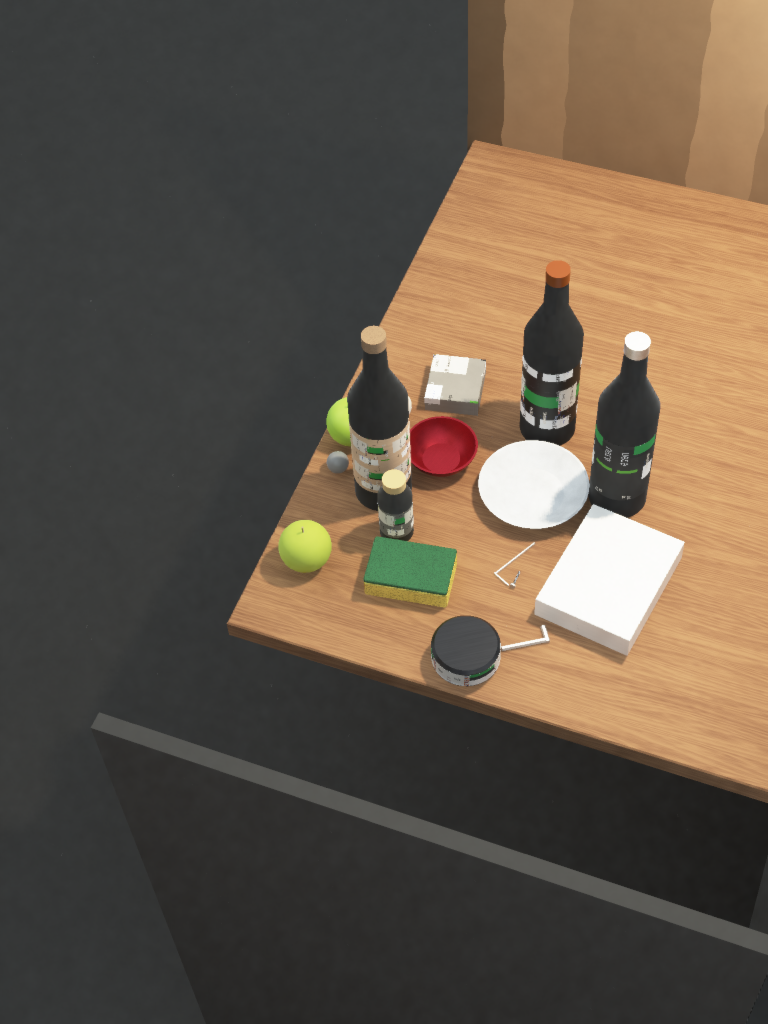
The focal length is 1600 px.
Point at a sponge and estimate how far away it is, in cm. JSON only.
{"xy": [410, 571], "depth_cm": 200.7}
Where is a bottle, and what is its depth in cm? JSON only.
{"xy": [395, 507], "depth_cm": 201.0}
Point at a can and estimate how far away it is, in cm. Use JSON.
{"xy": [465, 650], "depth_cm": 193.5}
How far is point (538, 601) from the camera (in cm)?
197.4
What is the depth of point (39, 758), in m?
2.970
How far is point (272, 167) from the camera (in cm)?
390.2
